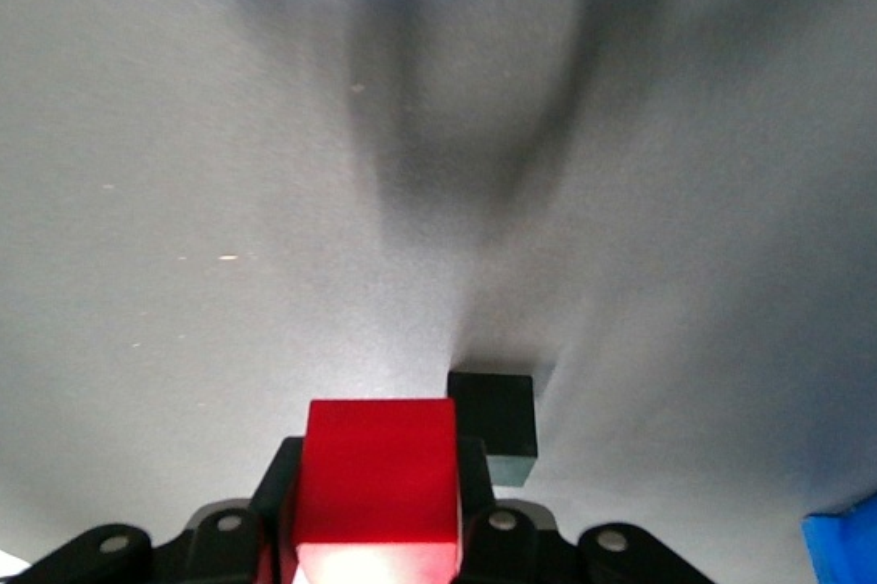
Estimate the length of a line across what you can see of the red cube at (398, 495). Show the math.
Actual span ≈ 3.3 cm
Endpoints: (298, 495), (457, 495)
Apparent span = 457 - 298 = 159 px
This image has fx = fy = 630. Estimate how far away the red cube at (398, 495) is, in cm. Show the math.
Distance = focal length × actual span / apparent span = 630 × 3.3 / 159 = 13.1 cm
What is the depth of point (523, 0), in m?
0.128
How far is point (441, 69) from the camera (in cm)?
14.2
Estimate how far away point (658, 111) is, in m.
0.148
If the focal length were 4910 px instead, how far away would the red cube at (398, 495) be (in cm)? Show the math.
Distance = focal length × actual span / apparent span = 4910 × 3.3 / 159 = 101.9 cm
